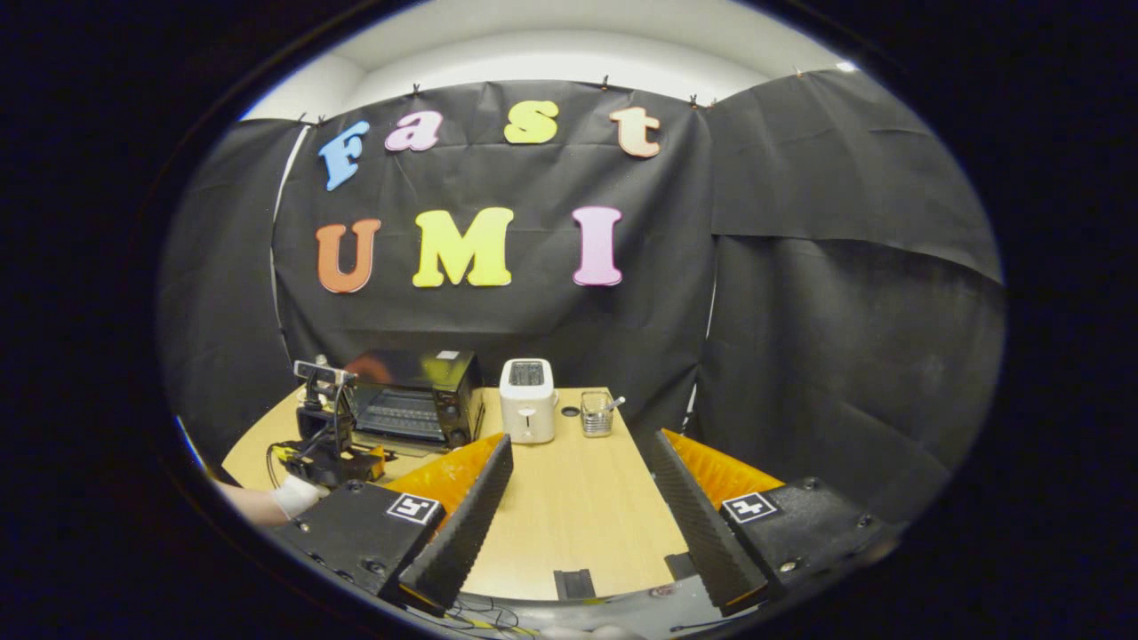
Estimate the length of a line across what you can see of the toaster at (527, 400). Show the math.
True span ≈ 12.7 cm
Edge pixels: (500, 400), (556, 400)
Span in the image = 556 − 500 = 56 px
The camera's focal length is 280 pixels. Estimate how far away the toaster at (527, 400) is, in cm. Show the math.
Distance from the camera = focal length × true span / span in the image = 280 × 12.7 / 56 = 63.5 cm
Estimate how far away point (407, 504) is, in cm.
6.4
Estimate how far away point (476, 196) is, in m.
0.87
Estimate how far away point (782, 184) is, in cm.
50.9
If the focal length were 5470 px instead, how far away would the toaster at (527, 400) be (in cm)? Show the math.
Distance from the camera = focal length × true span / span in the image = 5470 × 12.7 / 56 = 1240.5 cm
